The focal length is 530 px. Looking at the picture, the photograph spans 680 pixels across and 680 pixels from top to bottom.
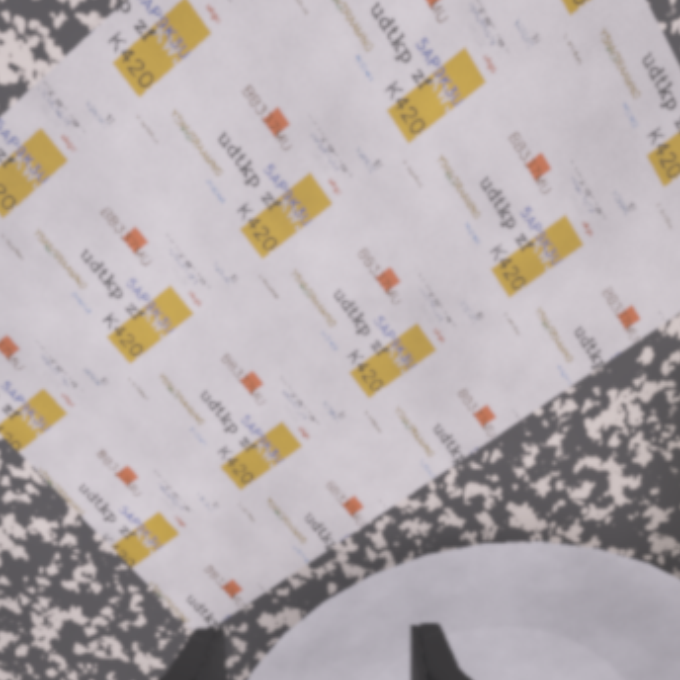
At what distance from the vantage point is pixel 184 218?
0.212 meters

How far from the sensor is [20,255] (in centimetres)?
21.7

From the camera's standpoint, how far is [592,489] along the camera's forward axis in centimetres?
21.9

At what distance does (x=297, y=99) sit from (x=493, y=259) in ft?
0.305

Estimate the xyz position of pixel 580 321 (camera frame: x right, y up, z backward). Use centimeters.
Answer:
(9.8, 0.7, -20.9)

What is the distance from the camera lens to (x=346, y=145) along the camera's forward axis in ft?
0.673

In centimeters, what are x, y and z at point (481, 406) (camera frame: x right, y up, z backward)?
(6.0, -2.9, -21.6)

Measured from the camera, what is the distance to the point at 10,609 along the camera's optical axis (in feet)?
0.791

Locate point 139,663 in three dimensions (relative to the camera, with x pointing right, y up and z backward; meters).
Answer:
(-0.095, -0.156, -0.242)

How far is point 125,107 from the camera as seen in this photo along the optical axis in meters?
0.208

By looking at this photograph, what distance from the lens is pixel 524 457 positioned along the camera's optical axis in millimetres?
218

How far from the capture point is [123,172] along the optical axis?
211 mm

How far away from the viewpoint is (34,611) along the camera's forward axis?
241 millimetres
